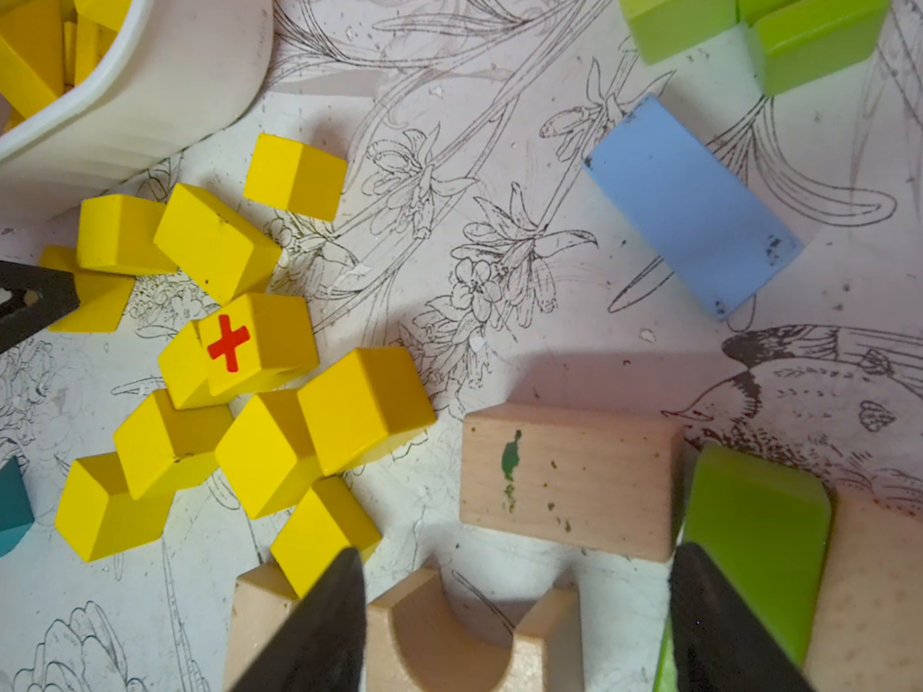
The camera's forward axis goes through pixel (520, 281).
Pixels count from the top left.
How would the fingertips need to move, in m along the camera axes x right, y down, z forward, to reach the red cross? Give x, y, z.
[-0.106, -0.027, 0.107]
